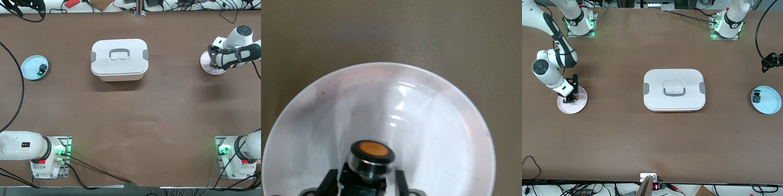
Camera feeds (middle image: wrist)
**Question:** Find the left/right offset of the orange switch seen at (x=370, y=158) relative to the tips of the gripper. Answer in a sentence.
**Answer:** In the left-right direction, the orange switch seen at (x=370, y=158) is displaced from the claw by 0.004 m right.

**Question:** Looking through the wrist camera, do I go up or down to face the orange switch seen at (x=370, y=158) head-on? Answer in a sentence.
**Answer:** In this camera frame, the fingers aim at the orange switch seen at (x=370, y=158) once they move up.

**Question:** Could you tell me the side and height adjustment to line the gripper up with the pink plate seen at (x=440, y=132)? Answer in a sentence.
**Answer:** Lining up the fingers on the pink plate seen at (x=440, y=132) means moving them 0.059 m right and 0.047 m up.

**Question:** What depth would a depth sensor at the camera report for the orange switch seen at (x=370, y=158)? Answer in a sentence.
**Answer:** Measured from the camera, the orange switch seen at (x=370, y=158) is 0.124 m away.

